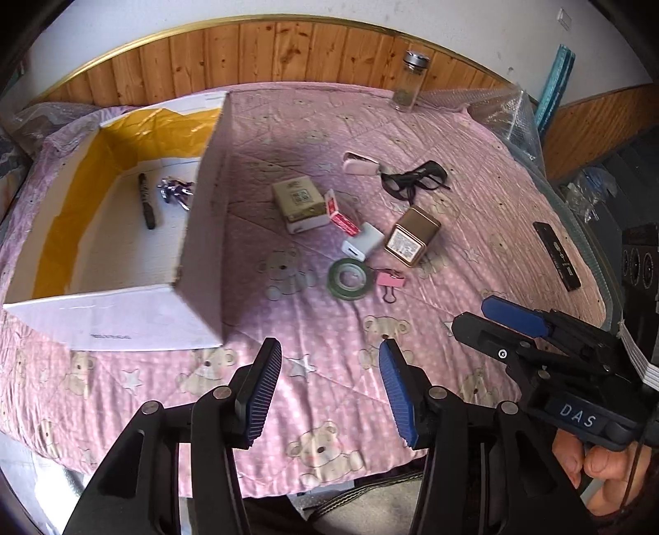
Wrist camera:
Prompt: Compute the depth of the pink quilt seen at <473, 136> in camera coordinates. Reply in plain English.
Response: Approximately 23.3 inches.

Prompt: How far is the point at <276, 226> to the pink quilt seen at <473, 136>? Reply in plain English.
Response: 27.4 inches or so.

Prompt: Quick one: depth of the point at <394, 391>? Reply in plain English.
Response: That's 3.4 inches.

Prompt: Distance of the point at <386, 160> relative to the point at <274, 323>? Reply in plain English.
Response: ~13.5 inches

